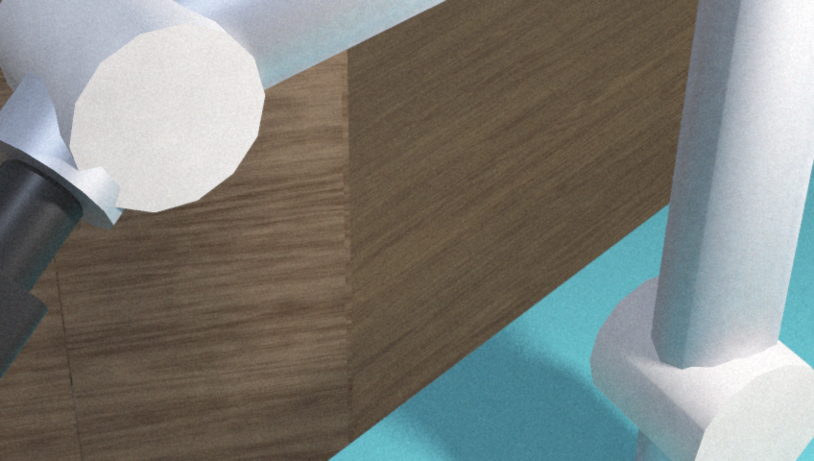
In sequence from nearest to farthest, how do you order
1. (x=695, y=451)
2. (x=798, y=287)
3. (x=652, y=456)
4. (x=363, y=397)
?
(x=695, y=451) < (x=652, y=456) < (x=798, y=287) < (x=363, y=397)

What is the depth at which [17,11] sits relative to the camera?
856 mm

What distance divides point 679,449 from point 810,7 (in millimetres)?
290

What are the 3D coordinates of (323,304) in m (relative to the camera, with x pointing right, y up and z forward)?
(-0.099, -0.088, 2.037)

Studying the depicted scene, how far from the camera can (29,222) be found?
2.681 ft

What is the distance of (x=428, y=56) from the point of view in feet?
10.263

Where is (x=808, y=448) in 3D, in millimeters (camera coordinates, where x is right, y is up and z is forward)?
(295, -160, 1259)

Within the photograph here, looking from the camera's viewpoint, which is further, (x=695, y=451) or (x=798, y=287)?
(x=798, y=287)

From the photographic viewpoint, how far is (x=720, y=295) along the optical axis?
100.0cm

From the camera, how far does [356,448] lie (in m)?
1.256

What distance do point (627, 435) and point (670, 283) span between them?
27.6cm

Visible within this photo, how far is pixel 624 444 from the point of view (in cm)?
126.2

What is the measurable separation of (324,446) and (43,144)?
54.72 inches

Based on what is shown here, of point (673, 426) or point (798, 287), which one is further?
point (798, 287)

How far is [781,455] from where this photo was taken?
1.070 meters

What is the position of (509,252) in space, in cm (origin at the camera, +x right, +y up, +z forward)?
(15.6, -3.3, 262.2)

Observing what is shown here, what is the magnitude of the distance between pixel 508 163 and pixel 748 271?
1844mm

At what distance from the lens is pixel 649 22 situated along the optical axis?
324.0 centimetres

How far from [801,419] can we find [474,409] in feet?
0.994

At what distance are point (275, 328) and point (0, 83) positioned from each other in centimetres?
46.0

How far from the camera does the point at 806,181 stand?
980 millimetres

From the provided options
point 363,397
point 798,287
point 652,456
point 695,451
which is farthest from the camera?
point 363,397

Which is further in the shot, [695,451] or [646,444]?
[646,444]
